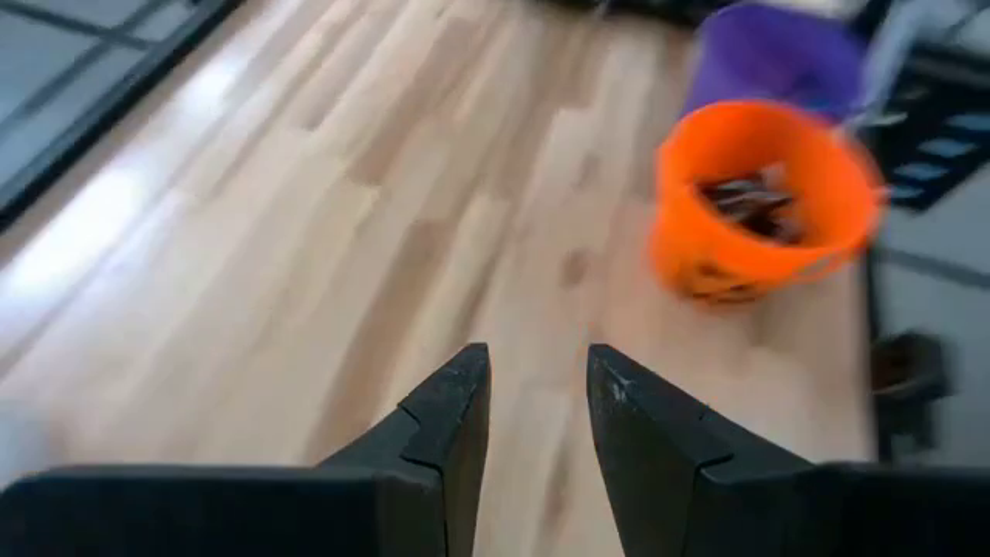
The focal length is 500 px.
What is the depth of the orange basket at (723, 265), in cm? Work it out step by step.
Physical size ≈ 15.6 cm
Opposite edges: (659, 201), (882, 201)
Apparent size = 882 - 659 = 223 px
Depth = focal length × physical size / apparent size = 500 × 15.6 / 223 = 35.0 cm
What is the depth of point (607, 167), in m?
0.517
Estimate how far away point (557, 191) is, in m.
0.496
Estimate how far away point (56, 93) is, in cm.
170.1
